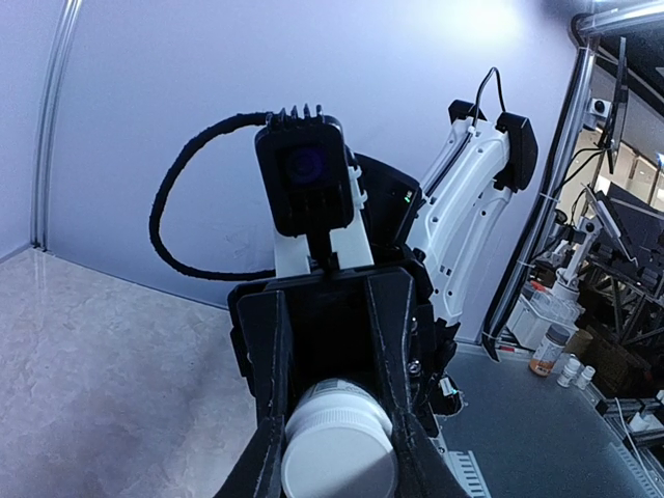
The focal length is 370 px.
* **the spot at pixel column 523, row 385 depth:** 0.630 meters
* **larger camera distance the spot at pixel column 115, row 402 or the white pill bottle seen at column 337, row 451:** the spot at pixel column 115, row 402
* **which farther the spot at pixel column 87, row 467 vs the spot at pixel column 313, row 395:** the spot at pixel column 87, row 467
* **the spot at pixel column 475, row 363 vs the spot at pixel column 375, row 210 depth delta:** 0.419 meters
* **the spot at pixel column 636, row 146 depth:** 3.298 meters
